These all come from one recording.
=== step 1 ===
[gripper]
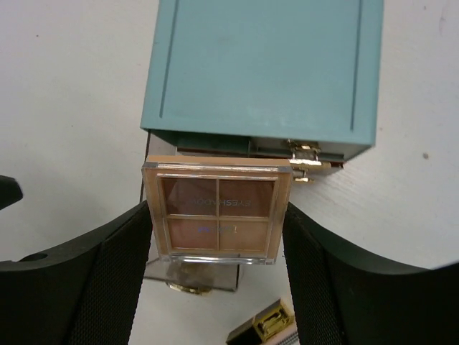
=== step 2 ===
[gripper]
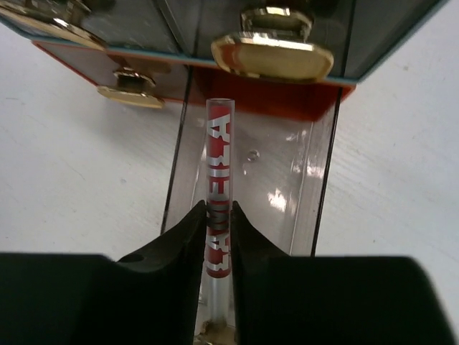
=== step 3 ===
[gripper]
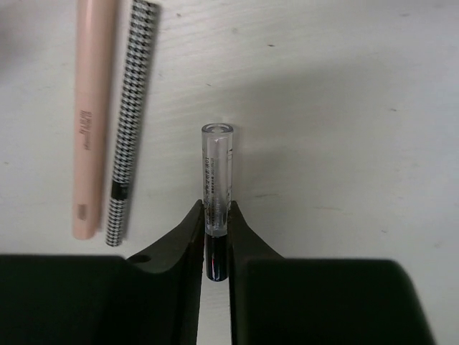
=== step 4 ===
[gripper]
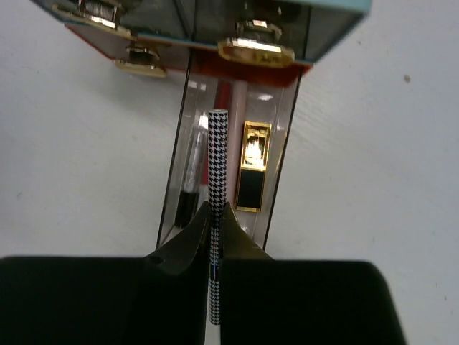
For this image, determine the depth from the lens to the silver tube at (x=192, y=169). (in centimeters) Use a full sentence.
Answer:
From where the picture was taken, the silver tube at (x=192, y=169) is about 24.7 centimeters away.
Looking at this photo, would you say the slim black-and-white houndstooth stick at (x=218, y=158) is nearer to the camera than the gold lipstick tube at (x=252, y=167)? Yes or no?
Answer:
yes
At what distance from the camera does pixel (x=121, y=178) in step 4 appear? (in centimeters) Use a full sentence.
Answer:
The camera sees pixel (x=121, y=178) in step 4 at a depth of 26.0 centimeters.
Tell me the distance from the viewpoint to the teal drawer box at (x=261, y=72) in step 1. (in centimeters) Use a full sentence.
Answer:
Looking through the camera, the teal drawer box at (x=261, y=72) in step 1 is about 19.8 centimeters away.
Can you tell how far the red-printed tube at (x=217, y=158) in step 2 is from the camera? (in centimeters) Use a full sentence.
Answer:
The distance from the camera to the red-printed tube at (x=217, y=158) in step 2 is 13.2 centimeters.
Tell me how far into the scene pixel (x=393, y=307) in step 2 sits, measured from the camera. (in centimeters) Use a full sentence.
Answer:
From the lens, pixel (x=393, y=307) in step 2 is about 3.1 centimeters away.
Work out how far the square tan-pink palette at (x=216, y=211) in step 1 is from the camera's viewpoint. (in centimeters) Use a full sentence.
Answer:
The scene depth at the square tan-pink palette at (x=216, y=211) in step 1 is 14.1 centimeters.
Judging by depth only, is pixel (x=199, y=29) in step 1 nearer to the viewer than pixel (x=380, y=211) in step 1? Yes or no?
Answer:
yes
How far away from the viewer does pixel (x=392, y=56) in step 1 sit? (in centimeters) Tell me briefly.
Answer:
The depth of pixel (x=392, y=56) in step 1 is 32.4 centimeters.
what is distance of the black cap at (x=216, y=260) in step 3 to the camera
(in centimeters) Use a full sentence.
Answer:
The range from the camera to the black cap at (x=216, y=260) in step 3 is 14.6 centimeters.
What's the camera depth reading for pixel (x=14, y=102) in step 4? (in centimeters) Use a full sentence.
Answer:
The range from the camera to pixel (x=14, y=102) in step 4 is 25.3 centimeters.
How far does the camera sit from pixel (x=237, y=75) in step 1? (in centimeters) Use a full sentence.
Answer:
The camera sees pixel (x=237, y=75) in step 1 at a depth of 20.0 centimeters.
